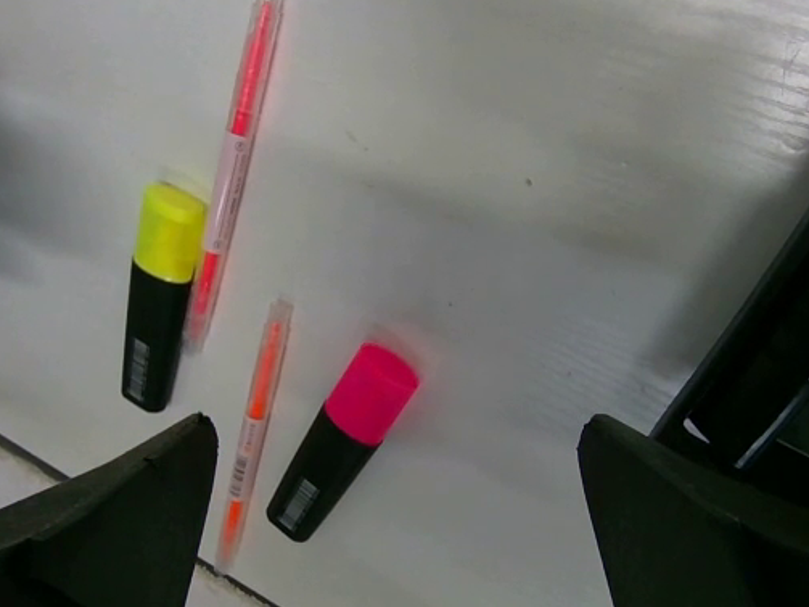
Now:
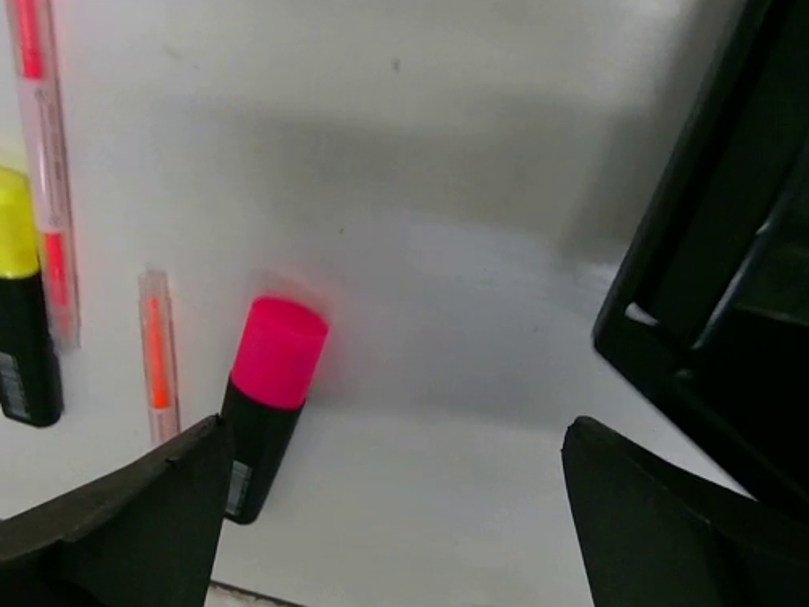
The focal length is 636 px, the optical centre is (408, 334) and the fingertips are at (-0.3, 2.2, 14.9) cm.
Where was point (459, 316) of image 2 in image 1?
[535, 397]
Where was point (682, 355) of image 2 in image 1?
[725, 469]
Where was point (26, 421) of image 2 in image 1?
[138, 403]
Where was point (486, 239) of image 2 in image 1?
[574, 336]
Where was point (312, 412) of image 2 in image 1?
[386, 451]
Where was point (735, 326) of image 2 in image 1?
[777, 458]
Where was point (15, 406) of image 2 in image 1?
[133, 388]
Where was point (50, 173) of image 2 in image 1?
[227, 206]
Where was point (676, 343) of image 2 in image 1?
[721, 460]
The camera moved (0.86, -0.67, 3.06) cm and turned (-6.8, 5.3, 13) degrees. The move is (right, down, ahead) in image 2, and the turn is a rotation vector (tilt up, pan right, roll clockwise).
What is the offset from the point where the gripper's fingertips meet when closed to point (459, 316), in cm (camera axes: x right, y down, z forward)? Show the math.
Same point in image 1: (535, 397)
Lens distortion: small
Corrected for the turn = (535, 397) rotated by (6.8, -5.3, -13) degrees = (477, 298)
Parallax in x = 477 - 459 = 18 px
Pixels from centre = 477 - 408 = 69 px
Depth = (focal length * move right - pixels from centre * move ahead) / parallax = (636 * 0.86 - 69 * 3.06) / 18 = (546.96 - 211.14) / 18 = 335.82 / 18 = 18.7 cm
Right of the camera = (x - centre x) * depth / focal length = (459 - 408) * 18.7 / 636 = 1.5 cm
Down from the camera = (y - centre y) * depth / focal length = (316 - 334) * 18.7 / 636 = -0.5 cm
Offset = (right, down, depth) - fingertips = (1.5, -0.5, 18.7) - (-0.3, 2.2, 14.9) = (1.8, -2.7, 3.8) cm
Between the fingers? no
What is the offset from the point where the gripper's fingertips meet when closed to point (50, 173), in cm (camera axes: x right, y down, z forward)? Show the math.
Same point in image 1: (227, 206)
Lens distortion: small
Corrected for the turn = (227, 206) rotated by (6.8, -5.3, -13) degrees = (121, 174)
Parallax in x = 121 - 50 = 71 px
Pixels from centre = 121 - 408 = -287 px
Depth = (focal length * move right - pixels from centre * move ahead) / parallax = (636 * 0.86 - (-287) * 3.06) / 71 = (546.96 - (-878.22)) / 71 = 1425.18 / 71 = 20.1 cm
Right of the camera: about -11.5 cm
Down from the camera: about -5.2 cm
Offset = (right, down, depth) - fingertips = (-11.5, -5.2, 20.1) - (-0.3, 2.2, 14.9) = (-11.2, -7.4, 5.2) cm
Between the fingers? no
